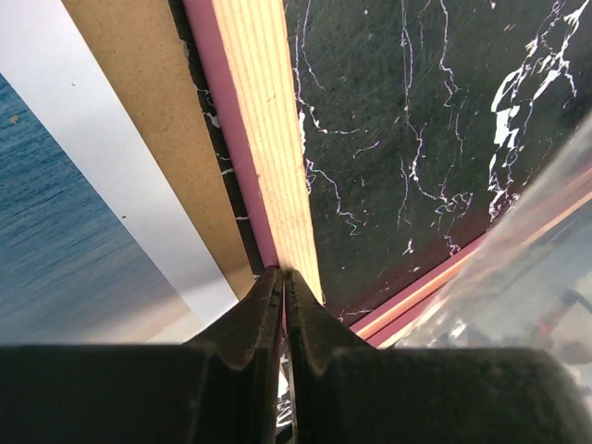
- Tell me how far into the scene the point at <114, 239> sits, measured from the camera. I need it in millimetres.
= 112
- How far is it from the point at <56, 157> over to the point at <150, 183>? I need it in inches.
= 0.9
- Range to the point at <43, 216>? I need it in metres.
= 0.096
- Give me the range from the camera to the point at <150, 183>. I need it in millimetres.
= 108
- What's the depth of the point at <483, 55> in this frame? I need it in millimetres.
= 165
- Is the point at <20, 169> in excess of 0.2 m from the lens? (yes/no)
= no
